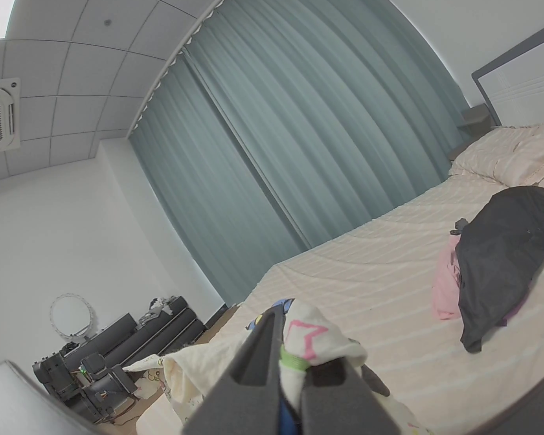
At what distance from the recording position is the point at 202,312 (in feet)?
7.93

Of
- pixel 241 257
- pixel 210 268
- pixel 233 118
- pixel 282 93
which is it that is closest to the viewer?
pixel 282 93

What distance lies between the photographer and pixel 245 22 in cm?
138.4

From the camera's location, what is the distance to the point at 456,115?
104.4cm

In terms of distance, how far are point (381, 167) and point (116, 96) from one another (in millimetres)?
2887

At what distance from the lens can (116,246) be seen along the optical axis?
7.453ft

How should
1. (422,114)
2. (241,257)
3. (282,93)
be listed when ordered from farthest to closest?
(241,257)
(282,93)
(422,114)

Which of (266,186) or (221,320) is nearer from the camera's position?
(266,186)

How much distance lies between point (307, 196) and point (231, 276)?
1385 mm

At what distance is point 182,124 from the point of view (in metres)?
2.03

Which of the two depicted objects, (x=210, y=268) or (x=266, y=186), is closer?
(x=266, y=186)

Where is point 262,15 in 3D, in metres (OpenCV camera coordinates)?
(-0.112, -1.782, 1.298)

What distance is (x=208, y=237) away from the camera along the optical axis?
7.751 ft

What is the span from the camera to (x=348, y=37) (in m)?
1.13

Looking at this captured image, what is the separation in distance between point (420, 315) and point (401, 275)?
0.20m

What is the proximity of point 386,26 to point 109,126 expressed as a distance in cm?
328.2

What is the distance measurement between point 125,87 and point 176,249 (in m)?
2.09

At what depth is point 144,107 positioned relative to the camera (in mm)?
2246

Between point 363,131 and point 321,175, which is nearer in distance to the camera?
point 363,131

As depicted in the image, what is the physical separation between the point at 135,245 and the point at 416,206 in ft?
10.06

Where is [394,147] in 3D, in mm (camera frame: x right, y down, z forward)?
(886, -500, 1269)

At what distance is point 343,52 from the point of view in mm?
1183

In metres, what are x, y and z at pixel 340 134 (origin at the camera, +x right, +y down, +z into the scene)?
(0.515, -0.624, 1.412)
